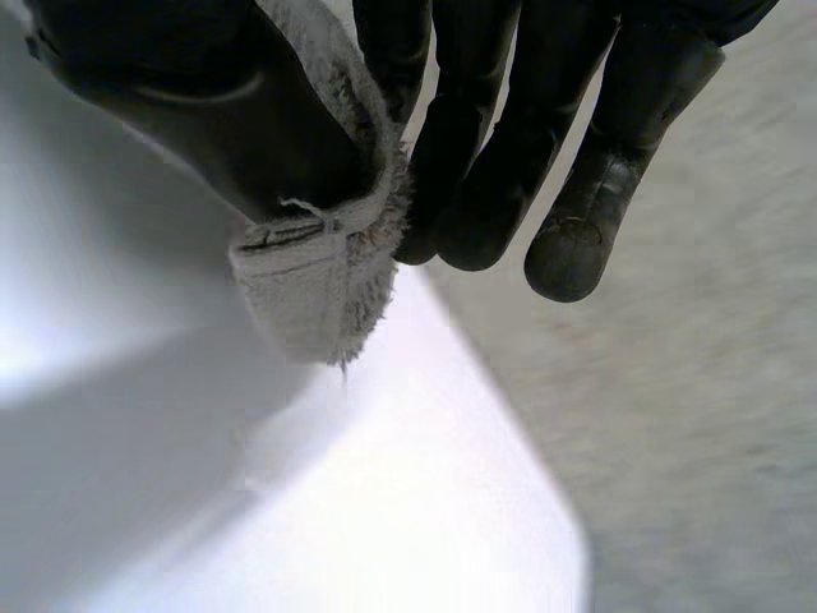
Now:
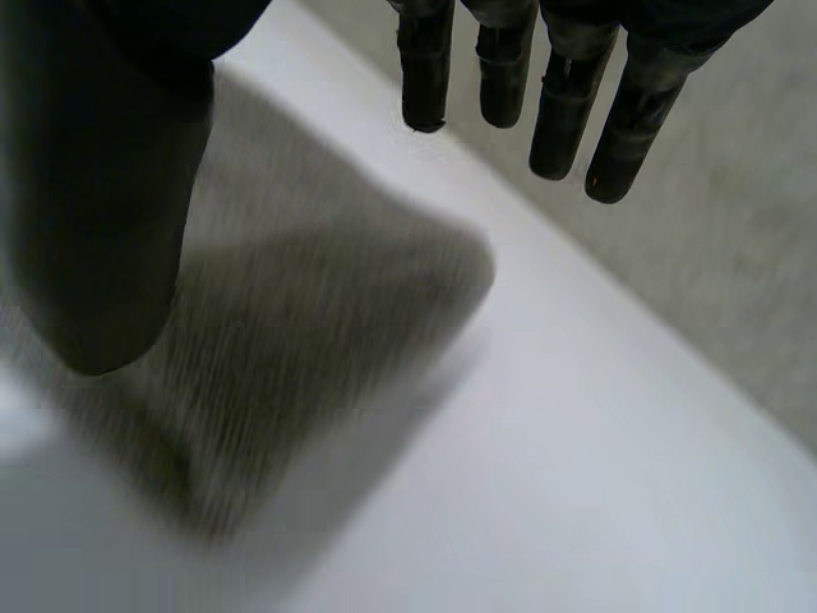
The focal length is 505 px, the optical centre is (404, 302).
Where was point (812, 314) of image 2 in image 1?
[605, 391]
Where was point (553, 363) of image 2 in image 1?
[326, 379]
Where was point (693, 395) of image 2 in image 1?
[475, 442]
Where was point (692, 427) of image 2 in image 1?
[457, 473]
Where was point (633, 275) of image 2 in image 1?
[462, 312]
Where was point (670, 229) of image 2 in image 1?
[504, 276]
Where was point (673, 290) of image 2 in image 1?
[494, 336]
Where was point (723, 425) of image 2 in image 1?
[493, 478]
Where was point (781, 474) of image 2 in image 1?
[533, 535]
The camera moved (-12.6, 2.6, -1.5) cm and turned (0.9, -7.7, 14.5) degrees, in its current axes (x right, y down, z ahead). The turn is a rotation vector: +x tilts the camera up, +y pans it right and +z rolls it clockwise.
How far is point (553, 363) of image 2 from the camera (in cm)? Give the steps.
Match in image 1: (326, 379)
Lens distortion: small
With the camera's turn undone = (326, 379) rotated by (-0.9, 7.7, -14.5) degrees = (416, 395)
Parallax in x = 416 - 553 = -137 px
Pixels from centre = 416 - 404 = 12 px
Depth = (focal length * move right - pixels from centre * move ahead) / parallax = (505 * (-12.6) - 12 * (-1.5)) / (-137) = (-6363 - (-18)) / (-137) = -6345 / (-137) = 46.3 cm
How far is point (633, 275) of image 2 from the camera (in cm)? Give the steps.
Match in image 1: (462, 312)
Lens distortion: small
With the camera's turn undone = (462, 312) rotated by (-0.9, 7.7, -14.5) degrees = (533, 296)
Parallax in x = 533 - 633 = -100 px
Pixels from centre = 533 - 404 = 129 px
Depth = (focal length * move right - pixels from centre * move ahead) / parallax = (505 * (-12.6) - 129 * (-1.5)) / (-100) = (-6363 - (-193.5)) / (-100) = -6169.5 / (-100) = 61.7 cm
